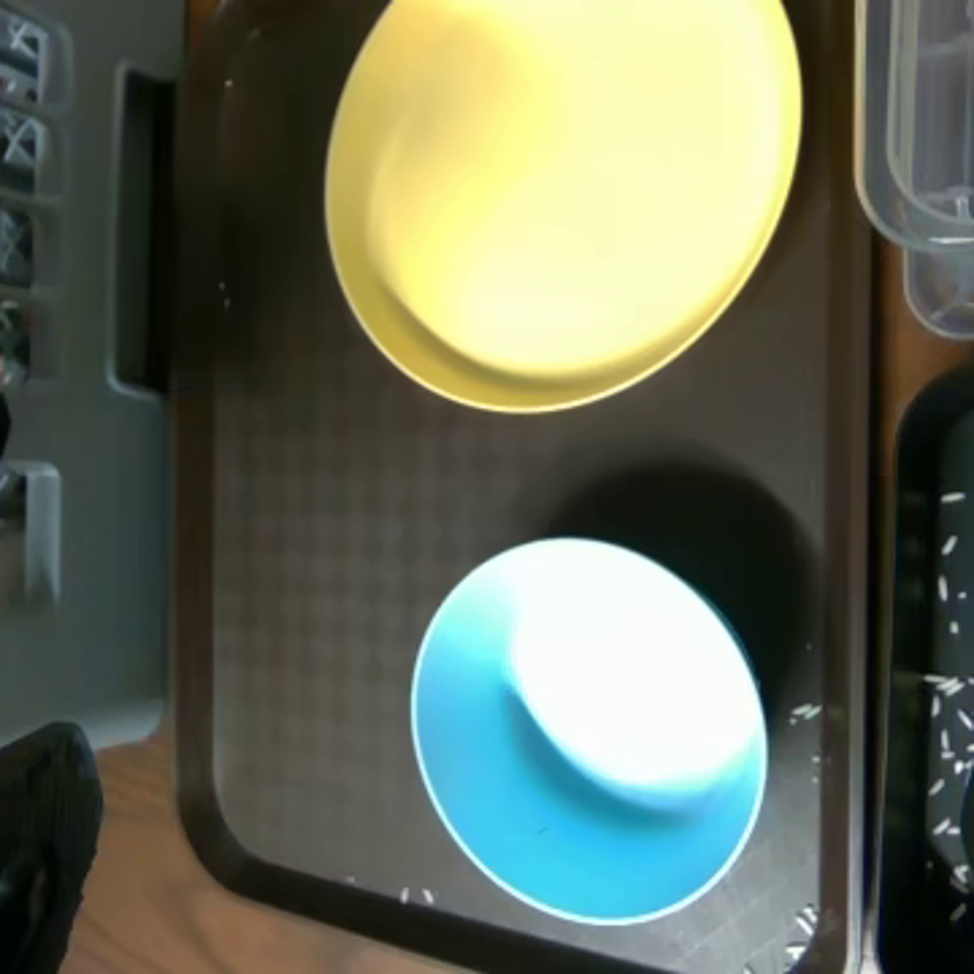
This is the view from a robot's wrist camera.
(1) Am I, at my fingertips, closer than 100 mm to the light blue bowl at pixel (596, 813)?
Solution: No.
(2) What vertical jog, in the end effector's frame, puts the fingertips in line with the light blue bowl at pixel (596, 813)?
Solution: Down by 167 mm.
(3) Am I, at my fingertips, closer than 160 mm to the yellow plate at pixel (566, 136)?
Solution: No.
